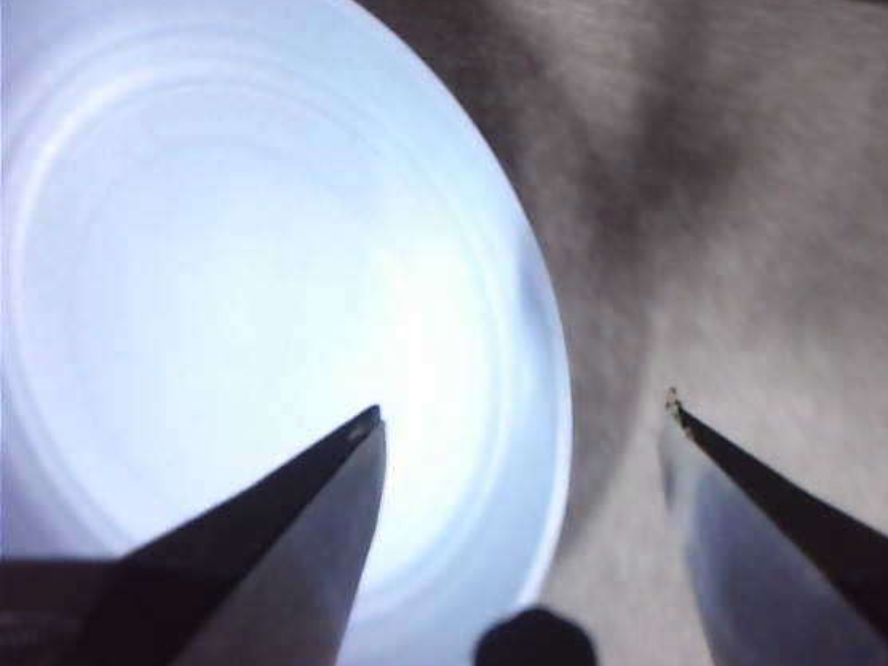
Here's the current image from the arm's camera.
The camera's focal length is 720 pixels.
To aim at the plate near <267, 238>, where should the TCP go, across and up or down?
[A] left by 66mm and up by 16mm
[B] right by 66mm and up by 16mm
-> [A]
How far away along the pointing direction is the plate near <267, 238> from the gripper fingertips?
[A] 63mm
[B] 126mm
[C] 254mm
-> [A]
